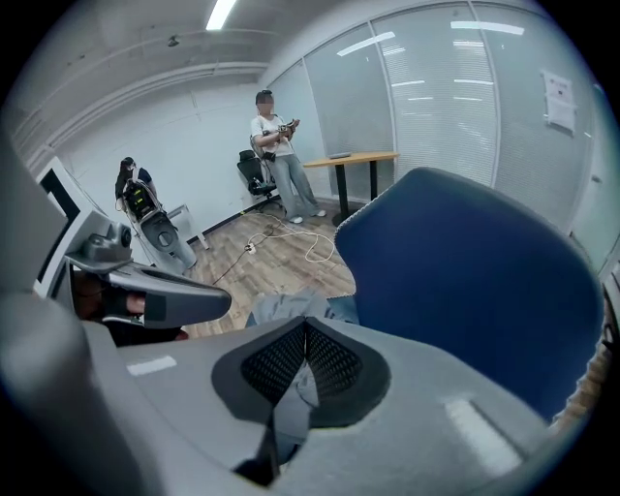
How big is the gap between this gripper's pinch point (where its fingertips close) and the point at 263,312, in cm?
37.5

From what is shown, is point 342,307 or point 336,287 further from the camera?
point 336,287

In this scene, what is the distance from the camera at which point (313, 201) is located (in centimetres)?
190.9

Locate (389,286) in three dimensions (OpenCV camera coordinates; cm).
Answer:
(13.0, 6.5, 20.5)

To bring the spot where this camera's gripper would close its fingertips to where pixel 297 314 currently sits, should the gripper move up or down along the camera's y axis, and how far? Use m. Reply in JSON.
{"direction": "down", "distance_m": 0.132}

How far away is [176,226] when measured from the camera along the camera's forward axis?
2.052 metres

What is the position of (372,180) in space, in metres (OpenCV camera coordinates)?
(0.702, -0.680, 1.402)

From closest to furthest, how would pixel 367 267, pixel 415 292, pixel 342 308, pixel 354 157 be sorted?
pixel 415 292 < pixel 367 267 < pixel 342 308 < pixel 354 157

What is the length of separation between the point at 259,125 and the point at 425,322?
1.804 m

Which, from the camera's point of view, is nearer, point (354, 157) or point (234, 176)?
point (354, 157)

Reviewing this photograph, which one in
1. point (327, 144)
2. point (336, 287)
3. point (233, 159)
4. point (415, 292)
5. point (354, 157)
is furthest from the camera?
point (233, 159)

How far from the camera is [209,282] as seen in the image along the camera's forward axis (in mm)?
1289

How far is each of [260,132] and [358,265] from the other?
1.585 m

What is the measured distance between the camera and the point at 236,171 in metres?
2.457

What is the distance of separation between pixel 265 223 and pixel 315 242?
3.380ft

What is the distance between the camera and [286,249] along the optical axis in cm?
149.4

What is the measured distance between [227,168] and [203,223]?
1108 millimetres

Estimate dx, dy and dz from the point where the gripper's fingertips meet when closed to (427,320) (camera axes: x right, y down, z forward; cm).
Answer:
(14.2, 3.1, 1.8)

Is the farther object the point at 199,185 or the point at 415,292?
the point at 199,185

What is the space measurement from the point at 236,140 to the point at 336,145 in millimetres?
1848

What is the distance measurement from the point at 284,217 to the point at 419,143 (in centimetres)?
197.7

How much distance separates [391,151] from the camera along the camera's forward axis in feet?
4.533

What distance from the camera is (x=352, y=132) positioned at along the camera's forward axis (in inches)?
62.18

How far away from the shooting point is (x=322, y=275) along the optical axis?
111.0 centimetres

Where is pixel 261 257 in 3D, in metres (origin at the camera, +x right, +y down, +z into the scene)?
(-0.470, 0.131, 1.472)

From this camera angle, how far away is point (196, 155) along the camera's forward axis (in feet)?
6.268

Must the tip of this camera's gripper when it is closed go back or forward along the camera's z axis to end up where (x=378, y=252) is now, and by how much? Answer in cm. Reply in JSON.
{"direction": "forward", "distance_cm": 13.0}
